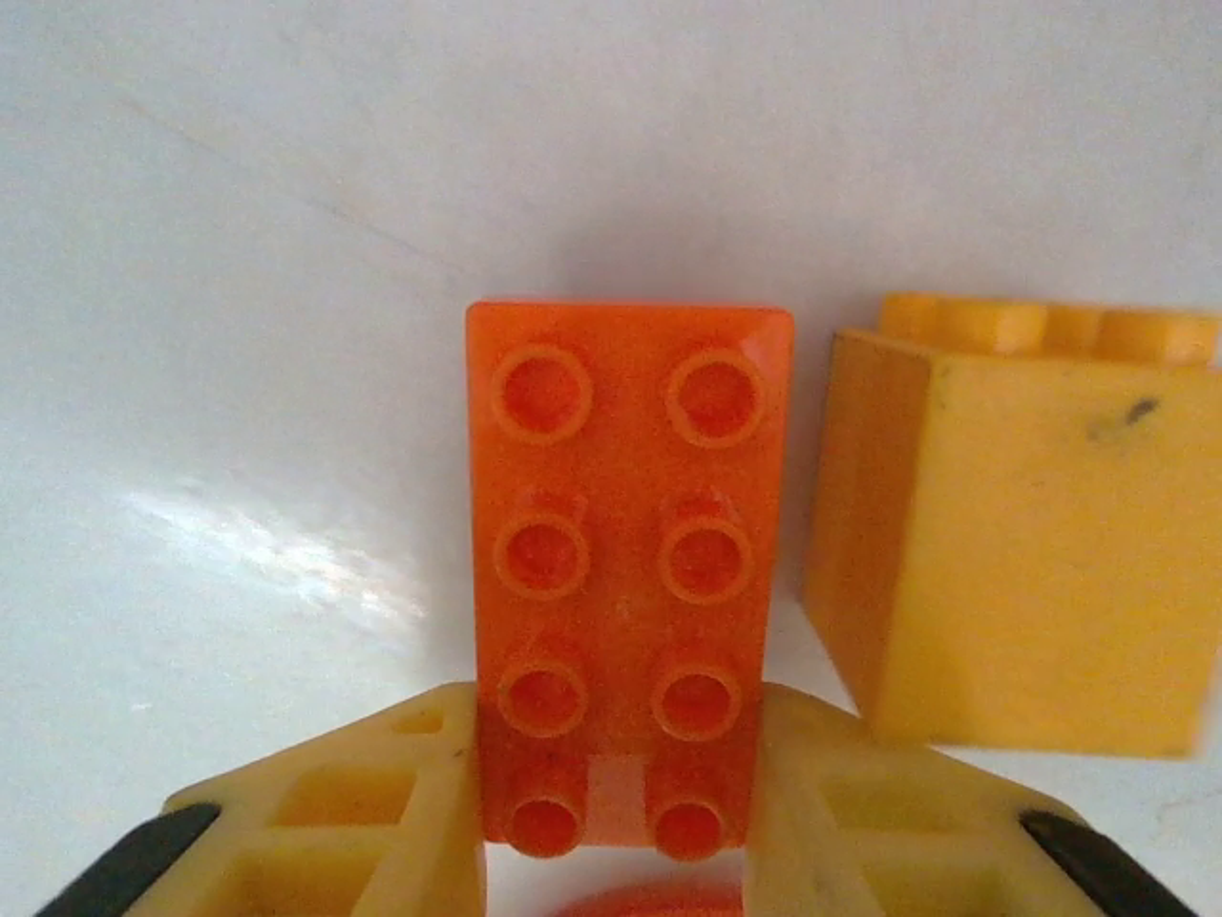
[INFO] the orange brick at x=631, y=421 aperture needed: 3.0 centimetres
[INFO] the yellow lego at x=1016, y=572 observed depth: 6.8 centimetres
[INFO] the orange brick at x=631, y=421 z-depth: 7.3 centimetres
